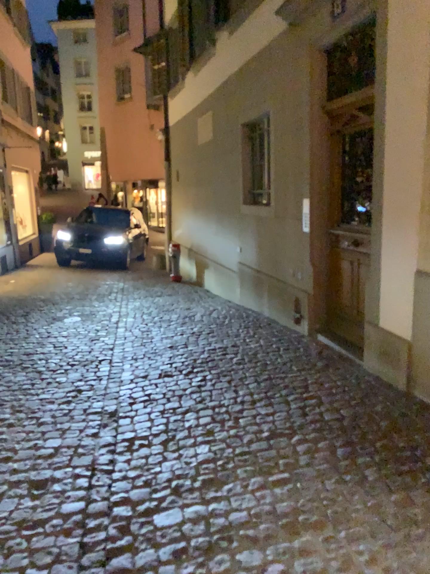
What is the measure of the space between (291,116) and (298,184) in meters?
0.62

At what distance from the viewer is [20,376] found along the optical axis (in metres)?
3.91

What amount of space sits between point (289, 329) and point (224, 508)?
295cm

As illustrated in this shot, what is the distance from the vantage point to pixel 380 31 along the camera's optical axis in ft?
9.77

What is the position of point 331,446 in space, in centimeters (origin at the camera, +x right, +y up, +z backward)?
(61, -86, -245)

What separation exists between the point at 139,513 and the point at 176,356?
7.22ft

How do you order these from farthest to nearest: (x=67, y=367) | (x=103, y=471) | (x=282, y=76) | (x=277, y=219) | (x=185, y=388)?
(x=277, y=219) > (x=282, y=76) > (x=67, y=367) > (x=185, y=388) > (x=103, y=471)

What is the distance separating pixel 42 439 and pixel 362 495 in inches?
72.1

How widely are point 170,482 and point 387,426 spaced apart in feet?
4.02

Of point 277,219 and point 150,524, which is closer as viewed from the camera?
point 150,524

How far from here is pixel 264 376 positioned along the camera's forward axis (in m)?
3.56

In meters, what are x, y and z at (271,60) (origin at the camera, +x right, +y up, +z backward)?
(0.56, 2.15, -4.62)

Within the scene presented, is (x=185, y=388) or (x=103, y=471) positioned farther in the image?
(x=185, y=388)

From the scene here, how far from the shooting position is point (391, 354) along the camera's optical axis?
3.15 m

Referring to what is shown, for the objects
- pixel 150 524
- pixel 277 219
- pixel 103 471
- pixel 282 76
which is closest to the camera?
pixel 150 524

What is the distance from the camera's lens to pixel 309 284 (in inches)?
175

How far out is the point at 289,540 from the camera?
5.95 ft

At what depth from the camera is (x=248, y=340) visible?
4543 mm

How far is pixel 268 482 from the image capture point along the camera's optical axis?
220cm

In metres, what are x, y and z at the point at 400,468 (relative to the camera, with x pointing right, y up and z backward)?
(0.87, -0.87, -2.20)

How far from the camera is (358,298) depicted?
3.90m

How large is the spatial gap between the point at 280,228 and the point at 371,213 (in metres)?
1.80

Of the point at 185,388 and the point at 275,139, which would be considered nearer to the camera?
the point at 185,388
